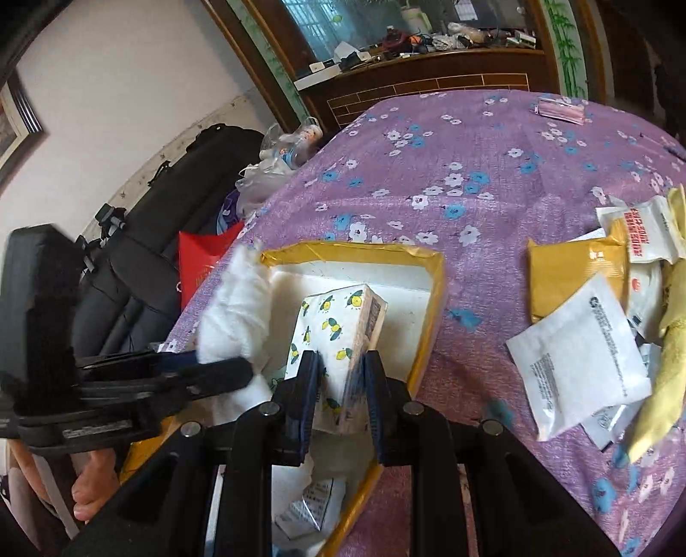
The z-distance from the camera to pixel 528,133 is 263 mm.
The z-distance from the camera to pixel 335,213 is 295 mm.
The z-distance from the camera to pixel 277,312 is 233 mm.
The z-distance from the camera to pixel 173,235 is 901 mm.
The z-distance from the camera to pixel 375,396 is 86 mm.
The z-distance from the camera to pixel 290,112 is 1290 mm.
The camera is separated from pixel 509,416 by 113 mm.
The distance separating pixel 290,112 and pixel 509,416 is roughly 1671 mm.
